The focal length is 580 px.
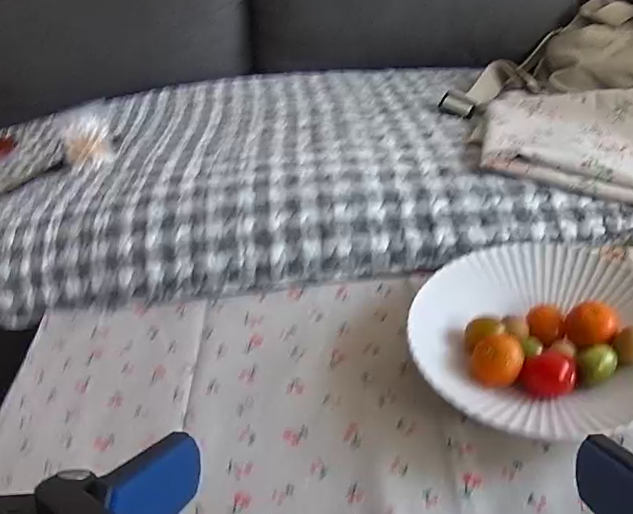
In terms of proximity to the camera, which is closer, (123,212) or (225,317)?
(225,317)

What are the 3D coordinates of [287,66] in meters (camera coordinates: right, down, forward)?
(-0.055, -0.330, 0.973)

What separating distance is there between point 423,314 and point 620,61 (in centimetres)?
53.4

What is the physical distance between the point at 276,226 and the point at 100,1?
701 millimetres

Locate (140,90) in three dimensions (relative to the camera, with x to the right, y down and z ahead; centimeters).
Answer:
(-31.9, -29.8, 97.9)

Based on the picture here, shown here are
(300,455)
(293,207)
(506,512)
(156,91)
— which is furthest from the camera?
(156,91)

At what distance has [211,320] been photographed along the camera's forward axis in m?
0.523

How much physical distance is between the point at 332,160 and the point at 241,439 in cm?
32.4

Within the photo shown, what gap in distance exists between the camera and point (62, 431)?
430 millimetres

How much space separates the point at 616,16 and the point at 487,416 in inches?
29.10

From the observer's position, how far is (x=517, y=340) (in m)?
0.414

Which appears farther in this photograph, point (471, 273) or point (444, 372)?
point (471, 273)

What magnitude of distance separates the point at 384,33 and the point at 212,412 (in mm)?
710

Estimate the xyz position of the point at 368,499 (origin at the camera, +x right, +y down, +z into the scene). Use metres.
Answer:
(0.031, 0.155, 0.348)

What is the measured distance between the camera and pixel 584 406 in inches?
14.09

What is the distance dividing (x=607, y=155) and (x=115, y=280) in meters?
0.530

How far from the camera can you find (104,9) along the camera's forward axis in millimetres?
951

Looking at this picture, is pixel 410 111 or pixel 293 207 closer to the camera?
pixel 293 207

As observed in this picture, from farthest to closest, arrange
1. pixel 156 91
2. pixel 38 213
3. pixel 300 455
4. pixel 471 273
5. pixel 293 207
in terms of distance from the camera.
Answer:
pixel 156 91 > pixel 38 213 > pixel 293 207 > pixel 471 273 > pixel 300 455

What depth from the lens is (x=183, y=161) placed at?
66.0cm

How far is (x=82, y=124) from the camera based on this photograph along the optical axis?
687mm

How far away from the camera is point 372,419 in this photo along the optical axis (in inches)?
15.82

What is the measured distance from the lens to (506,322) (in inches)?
16.80
